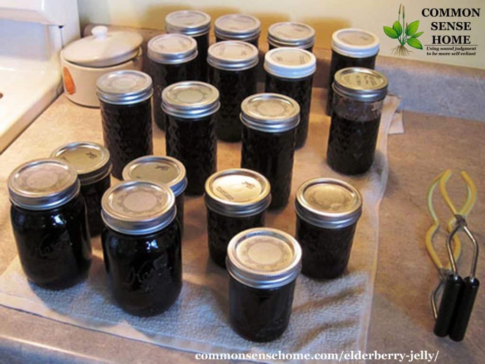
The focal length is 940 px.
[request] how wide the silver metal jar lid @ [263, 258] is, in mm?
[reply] 70mm.
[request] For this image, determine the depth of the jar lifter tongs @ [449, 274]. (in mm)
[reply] 945mm.
